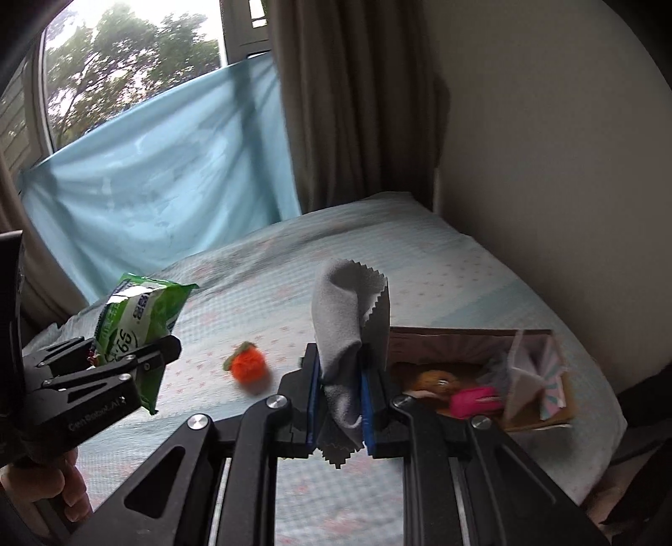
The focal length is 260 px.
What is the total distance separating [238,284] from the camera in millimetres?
665

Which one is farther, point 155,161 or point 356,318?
point 155,161

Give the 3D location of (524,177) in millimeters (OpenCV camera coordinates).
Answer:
(537, -317, 537)

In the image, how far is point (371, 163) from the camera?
0.873 metres

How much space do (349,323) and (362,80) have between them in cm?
88.5

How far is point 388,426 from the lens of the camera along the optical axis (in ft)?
0.228

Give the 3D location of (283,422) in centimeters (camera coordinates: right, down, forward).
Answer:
(-1.6, 4.2, 7.1)

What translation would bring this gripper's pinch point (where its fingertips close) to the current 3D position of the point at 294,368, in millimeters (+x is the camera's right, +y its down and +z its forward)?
(-82, 119, 349)

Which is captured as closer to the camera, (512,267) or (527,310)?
(527,310)

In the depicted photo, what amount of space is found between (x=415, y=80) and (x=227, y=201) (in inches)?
34.18

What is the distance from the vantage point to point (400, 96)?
721 mm

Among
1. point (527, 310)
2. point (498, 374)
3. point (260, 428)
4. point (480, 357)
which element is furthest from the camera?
point (527, 310)

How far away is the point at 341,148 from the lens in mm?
771

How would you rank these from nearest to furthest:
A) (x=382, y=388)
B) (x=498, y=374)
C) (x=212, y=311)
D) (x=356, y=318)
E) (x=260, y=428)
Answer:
(x=260, y=428), (x=382, y=388), (x=356, y=318), (x=498, y=374), (x=212, y=311)

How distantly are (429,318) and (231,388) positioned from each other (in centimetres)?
42.8

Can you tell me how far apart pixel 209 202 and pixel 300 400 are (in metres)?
1.030

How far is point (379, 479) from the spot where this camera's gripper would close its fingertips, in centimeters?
31.9

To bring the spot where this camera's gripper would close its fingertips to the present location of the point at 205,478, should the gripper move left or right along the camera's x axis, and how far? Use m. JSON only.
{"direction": "left", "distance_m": 0.036}

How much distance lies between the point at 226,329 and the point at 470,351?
517 millimetres

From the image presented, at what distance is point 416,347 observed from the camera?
1.345 ft

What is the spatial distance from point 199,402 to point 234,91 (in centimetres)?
96.9

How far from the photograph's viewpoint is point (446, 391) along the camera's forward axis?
1.193 ft

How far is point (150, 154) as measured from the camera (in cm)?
67.7

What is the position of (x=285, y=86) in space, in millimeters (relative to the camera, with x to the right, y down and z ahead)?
(-155, -622, 603)

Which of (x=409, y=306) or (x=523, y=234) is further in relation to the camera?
(x=523, y=234)

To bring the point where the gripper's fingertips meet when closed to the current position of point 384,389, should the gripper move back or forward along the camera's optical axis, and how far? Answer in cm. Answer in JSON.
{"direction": "back", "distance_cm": 4.6}

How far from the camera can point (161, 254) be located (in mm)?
933
